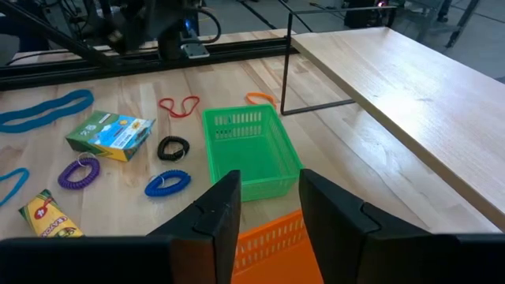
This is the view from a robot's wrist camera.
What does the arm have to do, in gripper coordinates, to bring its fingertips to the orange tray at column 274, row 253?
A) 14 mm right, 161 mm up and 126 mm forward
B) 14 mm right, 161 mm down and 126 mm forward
B) 14 mm right, 161 mm down and 126 mm forward

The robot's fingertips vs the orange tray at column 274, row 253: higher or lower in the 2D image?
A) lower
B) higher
B) higher

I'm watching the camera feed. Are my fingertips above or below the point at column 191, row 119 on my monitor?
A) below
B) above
A) below

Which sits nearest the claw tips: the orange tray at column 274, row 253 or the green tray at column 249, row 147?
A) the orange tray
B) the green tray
A) the orange tray

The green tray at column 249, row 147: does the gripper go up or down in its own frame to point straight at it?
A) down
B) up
A) down

